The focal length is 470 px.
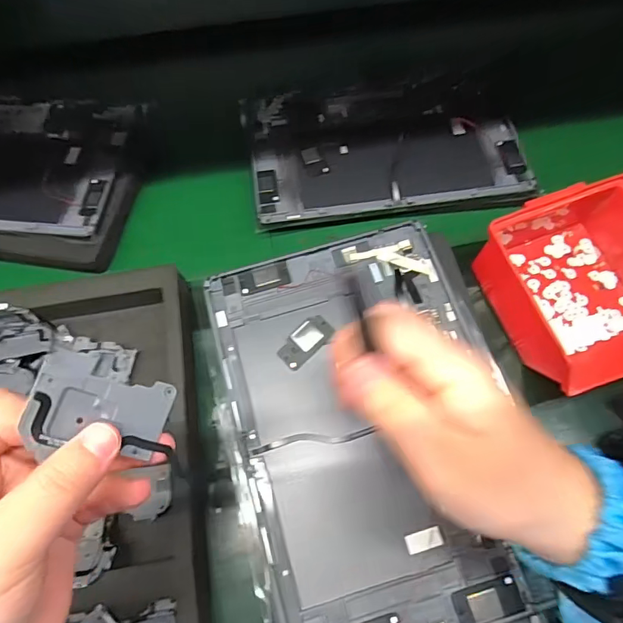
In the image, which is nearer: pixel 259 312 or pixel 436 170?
pixel 259 312

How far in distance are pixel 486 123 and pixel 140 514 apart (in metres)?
0.45

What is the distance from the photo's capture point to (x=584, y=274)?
0.39m

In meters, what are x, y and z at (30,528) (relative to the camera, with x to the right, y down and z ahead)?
(-0.091, 0.070, 0.151)

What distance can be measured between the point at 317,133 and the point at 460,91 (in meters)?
0.15

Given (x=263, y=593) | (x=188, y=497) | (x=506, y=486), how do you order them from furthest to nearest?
1. (x=188, y=497)
2. (x=263, y=593)
3. (x=506, y=486)

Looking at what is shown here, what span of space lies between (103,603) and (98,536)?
1.57 inches

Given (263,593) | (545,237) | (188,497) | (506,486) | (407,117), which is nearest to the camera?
(506,486)

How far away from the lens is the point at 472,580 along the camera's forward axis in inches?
10.54

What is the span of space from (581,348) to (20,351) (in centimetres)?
42.8

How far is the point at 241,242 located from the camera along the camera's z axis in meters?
0.49

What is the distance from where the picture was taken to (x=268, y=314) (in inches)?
13.09

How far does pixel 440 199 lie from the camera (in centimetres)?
41.9

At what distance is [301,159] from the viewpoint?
17.39 inches

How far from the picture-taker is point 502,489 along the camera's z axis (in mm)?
172

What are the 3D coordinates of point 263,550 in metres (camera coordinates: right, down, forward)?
(-0.028, 0.141, 0.276)

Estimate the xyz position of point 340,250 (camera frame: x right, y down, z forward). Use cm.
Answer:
(2.1, -4.5, 34.4)

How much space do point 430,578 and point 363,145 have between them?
0.35 m

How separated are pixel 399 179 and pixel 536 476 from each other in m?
0.31

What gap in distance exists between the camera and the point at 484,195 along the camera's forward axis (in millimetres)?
423

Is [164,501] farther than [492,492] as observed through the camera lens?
Yes

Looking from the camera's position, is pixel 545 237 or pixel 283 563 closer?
pixel 283 563

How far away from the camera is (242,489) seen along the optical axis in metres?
0.29
